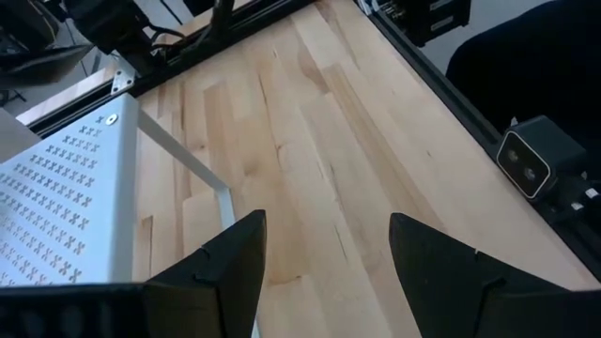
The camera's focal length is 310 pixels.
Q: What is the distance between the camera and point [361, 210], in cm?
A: ~28.5 cm
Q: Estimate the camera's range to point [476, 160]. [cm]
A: ~27.0 cm
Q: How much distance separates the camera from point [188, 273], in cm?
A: ~6.3 cm
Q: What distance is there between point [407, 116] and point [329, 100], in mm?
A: ~99 mm
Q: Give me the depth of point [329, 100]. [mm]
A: ~374 mm
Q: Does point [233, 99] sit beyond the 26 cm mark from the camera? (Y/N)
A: Y
